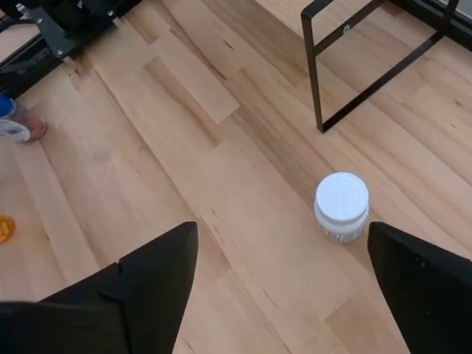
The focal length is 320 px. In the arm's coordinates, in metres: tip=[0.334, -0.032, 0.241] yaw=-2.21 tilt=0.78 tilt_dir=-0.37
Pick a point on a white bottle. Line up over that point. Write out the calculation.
White bottle: at (342, 206)
Going straight down, the gripper lands at: (329, 284)
Gap right in the picture ~ 0.020 m
Gap up in the picture ~ 0.056 m
Picture right, in the arm's axes = (cos(yaw), sin(yaw)) = (cos(-2.21), sin(-2.21)) = (-0.597, -0.803)
Picture up, in the arm's axes = (-sin(yaw), cos(yaw)) = (0.803, -0.597)
Move = gap right * picture right + gap up * picture up = 0.020 * (-0.597, -0.803) + 0.056 * (0.803, -0.597) = (0.033, -0.049) m
New position = tip + move = (0.334, -0.032) + (0.033, -0.049) = (0.367, -0.081) m
Distance to move = sqrt(0.033**2 + (-0.049)**2) = 0.059 m
Lined up to begin with (within 0.02 m)? 0.059 >= 0.02, so no
